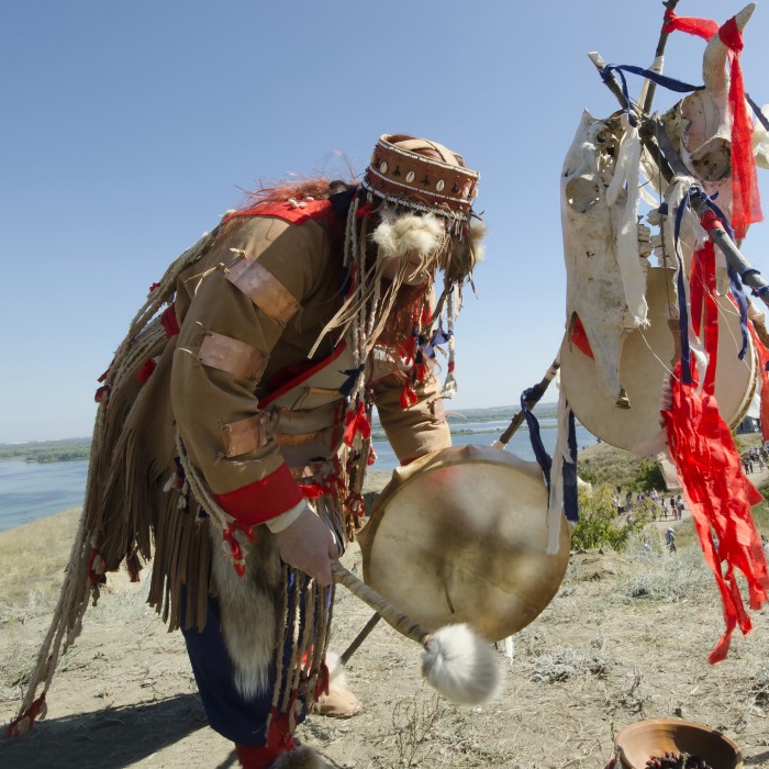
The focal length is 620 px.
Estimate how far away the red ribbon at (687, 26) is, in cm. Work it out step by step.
Opposite edges: (663, 22), (718, 30)
True size ≈ 14.4 cm
Size in pixels = √((718 - 663)² + (30 - 22)²) = 56 px
Depth = focal length · true size / size in pixels = 620 · 14.4 / 56 = 159.4 cm
